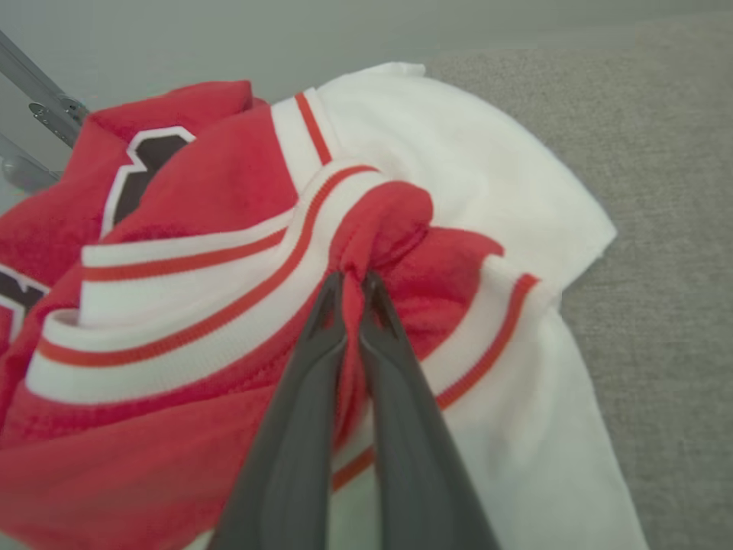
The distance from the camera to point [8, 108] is 406 millimetres.
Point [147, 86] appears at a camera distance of 434 millimetres.
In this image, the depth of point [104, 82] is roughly 429 millimetres.
